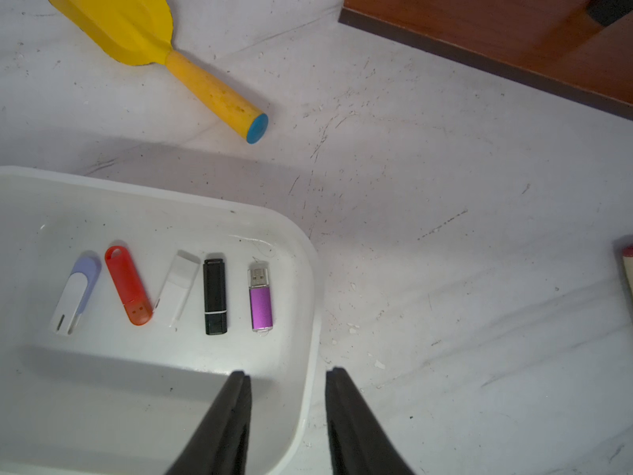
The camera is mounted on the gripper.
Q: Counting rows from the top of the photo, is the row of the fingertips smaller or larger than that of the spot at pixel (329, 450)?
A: Smaller
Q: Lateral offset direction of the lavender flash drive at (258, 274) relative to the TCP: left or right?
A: Left
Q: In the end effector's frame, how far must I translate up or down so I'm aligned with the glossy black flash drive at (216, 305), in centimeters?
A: Down by 6.0 cm
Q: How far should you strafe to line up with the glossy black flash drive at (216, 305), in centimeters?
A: Left by 6.0 cm
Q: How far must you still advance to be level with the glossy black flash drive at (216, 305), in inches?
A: 4.3 in
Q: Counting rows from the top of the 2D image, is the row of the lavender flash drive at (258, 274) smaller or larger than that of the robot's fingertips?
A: Smaller
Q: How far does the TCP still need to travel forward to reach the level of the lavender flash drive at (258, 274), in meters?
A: 0.126 m
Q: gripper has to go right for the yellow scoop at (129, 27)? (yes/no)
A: No
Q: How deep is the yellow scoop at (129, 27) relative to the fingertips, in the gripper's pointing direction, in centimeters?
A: 22.0 cm
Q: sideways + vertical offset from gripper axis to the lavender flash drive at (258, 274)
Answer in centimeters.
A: Left by 2.6 cm, down by 4.3 cm
